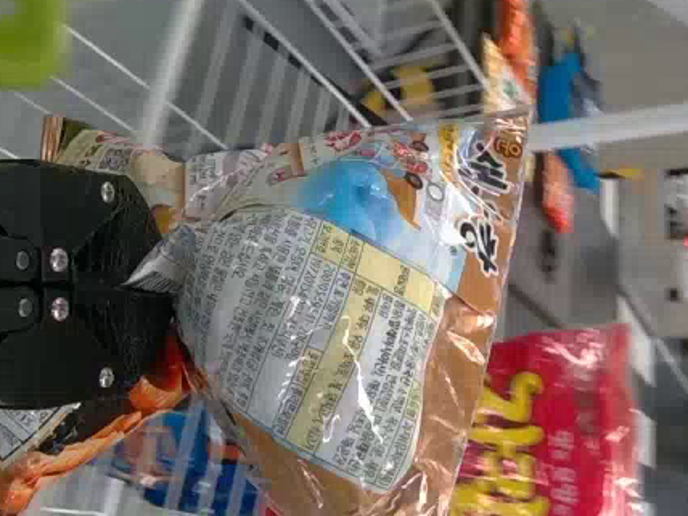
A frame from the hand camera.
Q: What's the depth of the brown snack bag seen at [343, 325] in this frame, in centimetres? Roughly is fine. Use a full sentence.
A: The estimated depth of the brown snack bag seen at [343, 325] from the camera is 15 centimetres.
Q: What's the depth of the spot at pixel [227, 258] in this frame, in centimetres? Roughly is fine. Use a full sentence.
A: The estimated depth of the spot at pixel [227, 258] from the camera is 15 centimetres.
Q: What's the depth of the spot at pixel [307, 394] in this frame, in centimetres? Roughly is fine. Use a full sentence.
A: The estimated depth of the spot at pixel [307, 394] from the camera is 15 centimetres.
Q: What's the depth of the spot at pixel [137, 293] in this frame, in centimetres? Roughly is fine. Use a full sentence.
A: The estimated depth of the spot at pixel [137, 293] from the camera is 15 centimetres.
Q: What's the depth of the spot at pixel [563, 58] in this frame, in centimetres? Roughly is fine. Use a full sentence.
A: The estimated depth of the spot at pixel [563, 58] from the camera is 149 centimetres.
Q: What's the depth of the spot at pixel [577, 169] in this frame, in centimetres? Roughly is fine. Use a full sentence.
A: The estimated depth of the spot at pixel [577, 169] from the camera is 154 centimetres.
